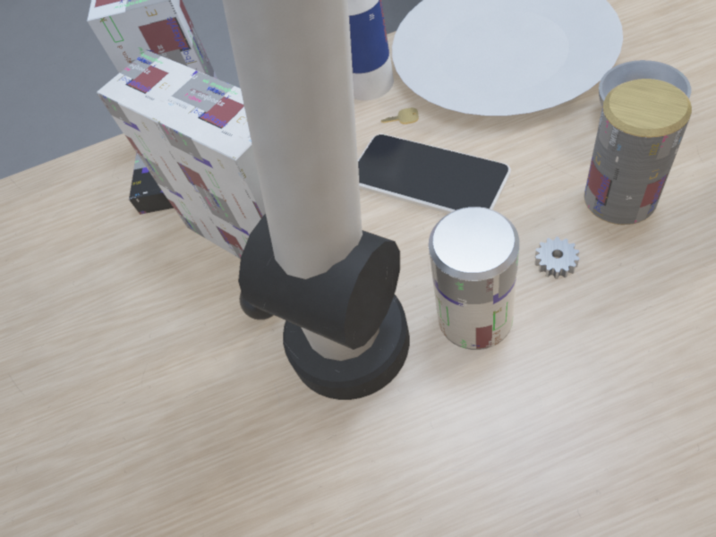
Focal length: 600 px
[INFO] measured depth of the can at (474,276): 16.6 inches.
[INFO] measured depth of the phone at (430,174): 24.7 inches.
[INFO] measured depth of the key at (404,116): 27.2 inches.
